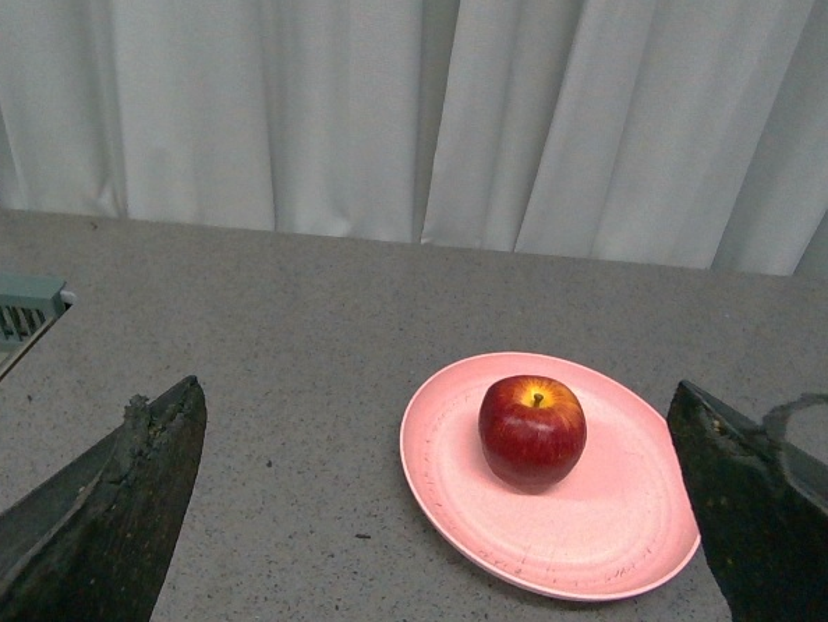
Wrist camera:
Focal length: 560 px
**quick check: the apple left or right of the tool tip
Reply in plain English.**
From the hand's current position, the apple is to the right.

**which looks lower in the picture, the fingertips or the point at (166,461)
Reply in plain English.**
The point at (166,461) is lower in the picture.

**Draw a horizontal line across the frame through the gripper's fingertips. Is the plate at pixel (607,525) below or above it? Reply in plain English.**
The plate at pixel (607,525) appears below the gripper's fingertips in the frame.

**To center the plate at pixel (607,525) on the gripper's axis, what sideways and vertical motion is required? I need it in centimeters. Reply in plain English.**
The in-plane displacement from the gripper axis to the plate at pixel (607,525) amounts to 15.3 centimetres right and 27.7 centimetres down.

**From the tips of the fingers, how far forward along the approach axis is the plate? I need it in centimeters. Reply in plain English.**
Along where the gripper points, the separation between its tips and the plate is 18.4 centimetres.

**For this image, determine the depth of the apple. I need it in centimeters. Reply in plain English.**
The z-distance from the camera to the apple is 38.3 centimetres.

